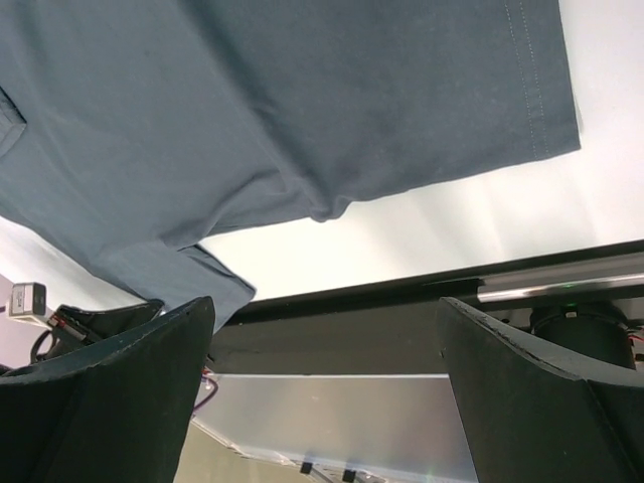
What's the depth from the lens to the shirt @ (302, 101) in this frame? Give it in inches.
Around 10.4 inches.
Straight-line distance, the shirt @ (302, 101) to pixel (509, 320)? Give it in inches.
Best guess: 9.3 inches.
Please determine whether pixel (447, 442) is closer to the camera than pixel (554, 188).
No
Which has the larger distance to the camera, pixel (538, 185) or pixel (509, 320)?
Probably pixel (509, 320).
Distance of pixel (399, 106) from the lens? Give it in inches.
Roughly 9.6 inches from the viewpoint.
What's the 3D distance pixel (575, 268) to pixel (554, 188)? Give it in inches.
Approximately 2.7 inches.
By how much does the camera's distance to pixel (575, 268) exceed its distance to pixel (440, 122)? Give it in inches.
Roughly 1.5 inches.
